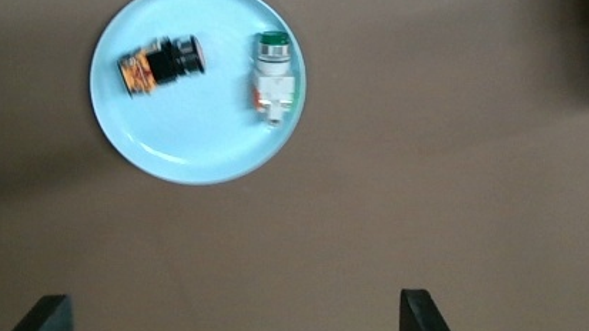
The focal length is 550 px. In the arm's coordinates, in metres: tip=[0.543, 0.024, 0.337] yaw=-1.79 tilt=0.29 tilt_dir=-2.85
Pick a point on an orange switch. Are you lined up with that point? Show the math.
Orange switch: at (157, 64)
Going straight down, the gripper lands at: (206, 36)
Error right in the image ≈ -0.042 m
Error up in the image ≈ -0.018 m
Image right, in the arm's axes = (cos(yaw), sin(yaw)) = (cos(-1.79), sin(-1.79)) = (-0.217, -0.976)
Image up, in the arm's axes = (-sin(yaw), cos(yaw)) = (0.976, -0.217)
Move = error right * image right + error up * image up = -0.042 * (-0.217, -0.976) + (-0.018) * (0.976, -0.217) = (-0.008, 0.045) m
Target = tip + move = (0.543, 0.024) + (-0.008, 0.045) = (0.535, 0.069) m
Distance to move = sqrt((-0.008)^2 + 0.045^2) = 0.046 m
Lined up (within 0.02 m)? 0.046 >= 0.02, so no
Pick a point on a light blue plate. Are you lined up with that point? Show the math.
Light blue plate: at (187, 151)
Going straight down, the gripper lands at: (206, 36)
Error right in the image ≈ -0.023 m
Error up in the image ≈ -0.109 m
Image right, in the arm's axes = (cos(yaw), sin(yaw)) = (cos(-1.79), sin(-1.79)) = (-0.217, -0.976)
Image up, in the arm's axes = (-sin(yaw), cos(yaw)) = (0.976, -0.217)
Move = error right * image right + error up * image up = -0.023 * (-0.217, -0.976) + (-0.109) * (0.976, -0.217) = (-0.101, 0.046) m
Target = tip + move = (0.543, 0.024) + (-0.101, 0.046) = (0.442, 0.070) m
Distance to move = sqrt((-0.101)^2 + 0.046^2) = 0.111 m
Lined up (within 0.02 m)? 0.111 >= 0.02, so no
